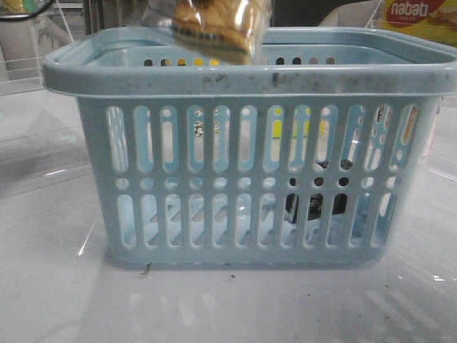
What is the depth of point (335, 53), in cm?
45.8
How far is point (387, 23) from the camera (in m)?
0.650
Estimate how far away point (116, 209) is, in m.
0.324
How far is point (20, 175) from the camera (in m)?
0.523
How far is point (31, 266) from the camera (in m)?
0.359
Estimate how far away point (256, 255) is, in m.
0.341
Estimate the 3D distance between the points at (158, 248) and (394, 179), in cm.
19.9
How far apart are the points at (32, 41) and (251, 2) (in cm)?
153.9
